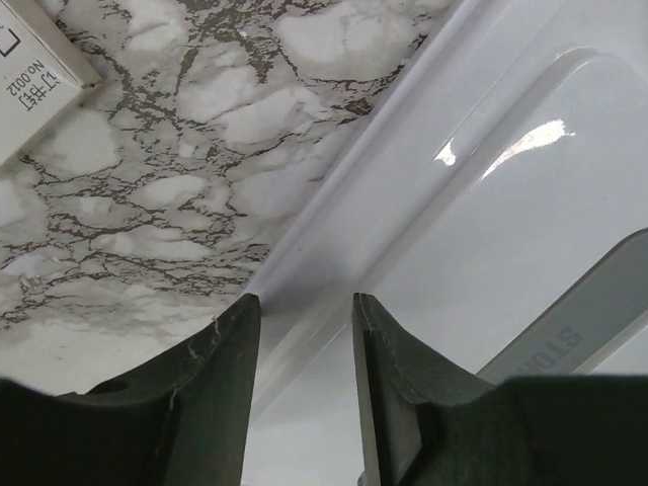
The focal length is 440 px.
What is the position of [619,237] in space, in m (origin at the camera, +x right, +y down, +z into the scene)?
(0.108, -0.002, 0.158)

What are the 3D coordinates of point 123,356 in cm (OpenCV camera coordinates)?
(-8.4, 4.7, 18.2)

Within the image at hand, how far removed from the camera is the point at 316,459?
0.200m

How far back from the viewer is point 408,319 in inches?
6.67

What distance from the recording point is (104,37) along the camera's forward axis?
0.129 m

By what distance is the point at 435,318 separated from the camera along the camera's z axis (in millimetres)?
169

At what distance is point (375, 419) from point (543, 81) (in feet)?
0.374

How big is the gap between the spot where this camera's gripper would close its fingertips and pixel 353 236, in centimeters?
2.9

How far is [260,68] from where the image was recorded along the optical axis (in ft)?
0.439

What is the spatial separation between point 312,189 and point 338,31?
0.050m

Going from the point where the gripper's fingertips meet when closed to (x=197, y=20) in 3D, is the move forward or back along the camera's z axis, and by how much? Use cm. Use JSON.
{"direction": "back", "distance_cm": 2.1}

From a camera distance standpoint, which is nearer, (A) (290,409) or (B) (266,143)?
(B) (266,143)

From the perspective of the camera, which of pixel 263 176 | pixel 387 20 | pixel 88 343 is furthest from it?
pixel 88 343

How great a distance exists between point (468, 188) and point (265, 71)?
77 mm

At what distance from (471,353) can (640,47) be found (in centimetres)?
12.0

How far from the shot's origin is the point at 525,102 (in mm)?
138

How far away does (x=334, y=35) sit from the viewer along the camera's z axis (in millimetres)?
130

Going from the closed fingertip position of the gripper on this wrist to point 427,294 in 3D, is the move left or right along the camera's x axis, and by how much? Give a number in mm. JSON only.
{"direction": "right", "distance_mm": 44}

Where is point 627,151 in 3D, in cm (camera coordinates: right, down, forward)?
(10.2, -3.1, 14.5)

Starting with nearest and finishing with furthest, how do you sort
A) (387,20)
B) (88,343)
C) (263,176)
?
(387,20), (263,176), (88,343)

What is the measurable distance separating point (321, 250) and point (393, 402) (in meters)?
0.093

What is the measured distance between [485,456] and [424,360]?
0.156ft

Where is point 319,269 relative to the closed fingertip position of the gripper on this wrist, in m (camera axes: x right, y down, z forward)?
(0.004, -0.011, 0.012)

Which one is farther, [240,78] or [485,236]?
[485,236]

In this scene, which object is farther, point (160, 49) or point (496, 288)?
point (496, 288)

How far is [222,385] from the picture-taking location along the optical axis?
8.9 centimetres

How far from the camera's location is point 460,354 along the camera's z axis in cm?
17.7
